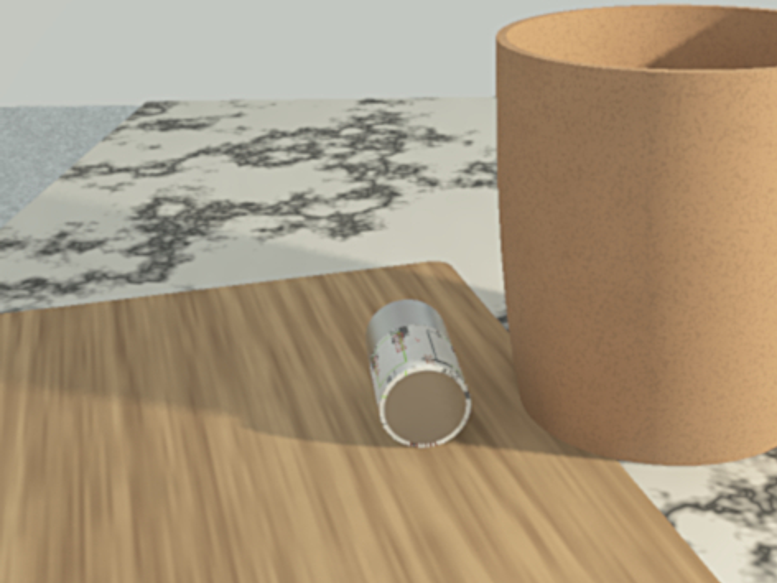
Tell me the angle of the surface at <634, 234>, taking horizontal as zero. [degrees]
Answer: 88
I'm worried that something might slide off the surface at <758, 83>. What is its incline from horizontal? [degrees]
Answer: 90
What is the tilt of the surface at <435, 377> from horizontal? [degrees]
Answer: 89
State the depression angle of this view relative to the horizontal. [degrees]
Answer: 22
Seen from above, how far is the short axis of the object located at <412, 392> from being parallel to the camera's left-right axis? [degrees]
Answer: 5
